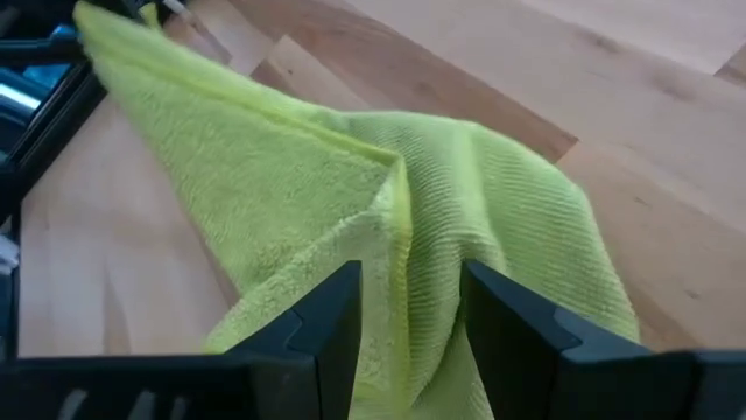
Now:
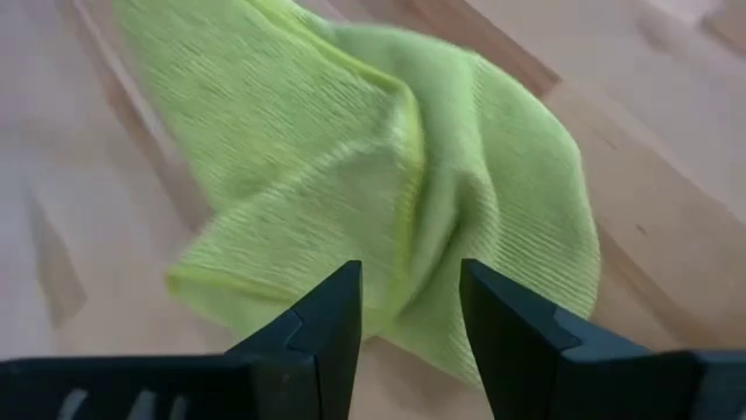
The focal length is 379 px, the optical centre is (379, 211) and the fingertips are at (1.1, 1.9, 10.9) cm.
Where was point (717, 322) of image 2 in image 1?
out of view
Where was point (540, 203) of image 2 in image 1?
[552, 259]
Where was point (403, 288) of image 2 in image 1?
[414, 371]
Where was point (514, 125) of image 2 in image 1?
[517, 184]
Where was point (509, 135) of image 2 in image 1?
[513, 195]
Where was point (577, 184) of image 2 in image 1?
[591, 235]
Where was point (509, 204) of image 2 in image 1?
[519, 263]
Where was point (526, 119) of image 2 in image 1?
[529, 177]
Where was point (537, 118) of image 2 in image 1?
[540, 174]
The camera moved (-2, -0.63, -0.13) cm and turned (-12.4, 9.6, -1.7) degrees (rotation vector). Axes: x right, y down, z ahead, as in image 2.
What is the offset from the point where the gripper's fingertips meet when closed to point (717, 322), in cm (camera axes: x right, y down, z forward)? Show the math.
Same point in image 1: out of view, so can't triangulate
Depth by eye ≈ 12.6 cm
Right of the camera ≈ 11.4 cm
Down from the camera ≈ 3.8 cm
From the fingertips = (right, down, depth) - fingertips = (11.4, 3.8, 12.6) - (1.1, 1.9, 10.9) = (10.3, 1.9, 1.7) cm
Is that point where the fingertips would close? no
